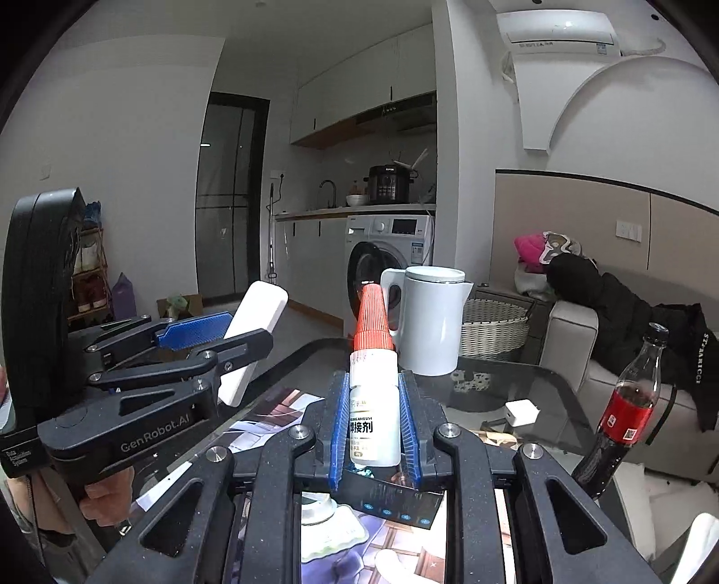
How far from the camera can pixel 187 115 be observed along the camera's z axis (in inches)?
46.39

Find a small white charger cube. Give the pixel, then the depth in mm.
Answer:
(522,412), 407 mm

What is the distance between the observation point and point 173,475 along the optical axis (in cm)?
24.8

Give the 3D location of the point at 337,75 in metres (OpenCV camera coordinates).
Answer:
(-0.306, -2.085, 1.755)

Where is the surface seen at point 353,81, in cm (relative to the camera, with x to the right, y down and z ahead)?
(-15.4, -187.7, 165.7)

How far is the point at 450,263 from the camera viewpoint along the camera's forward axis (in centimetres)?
129.5

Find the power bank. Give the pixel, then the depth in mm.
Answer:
[258,307], 170 mm

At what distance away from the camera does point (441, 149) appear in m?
1.170

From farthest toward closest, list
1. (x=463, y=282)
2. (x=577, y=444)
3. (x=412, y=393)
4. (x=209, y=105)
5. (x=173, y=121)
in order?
(x=209, y=105), (x=173, y=121), (x=463, y=282), (x=577, y=444), (x=412, y=393)

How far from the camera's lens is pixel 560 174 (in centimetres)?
119.5

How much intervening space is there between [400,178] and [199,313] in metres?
1.494

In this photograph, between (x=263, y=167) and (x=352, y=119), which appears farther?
(x=263, y=167)

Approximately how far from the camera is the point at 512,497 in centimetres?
6.0

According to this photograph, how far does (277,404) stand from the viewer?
45.0 centimetres

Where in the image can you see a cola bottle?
[629, 412]

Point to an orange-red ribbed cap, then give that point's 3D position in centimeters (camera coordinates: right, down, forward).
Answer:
(372,323), at (0.0, 0.5, 12.6)

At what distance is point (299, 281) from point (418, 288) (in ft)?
6.555

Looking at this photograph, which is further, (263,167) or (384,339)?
(263,167)

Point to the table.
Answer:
(553, 381)

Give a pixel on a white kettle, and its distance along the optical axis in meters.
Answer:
(432, 318), 0.561 meters

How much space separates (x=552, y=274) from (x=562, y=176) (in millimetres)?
756

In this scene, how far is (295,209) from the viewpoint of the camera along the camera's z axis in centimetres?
262.1

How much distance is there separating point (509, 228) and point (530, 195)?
0.258 m
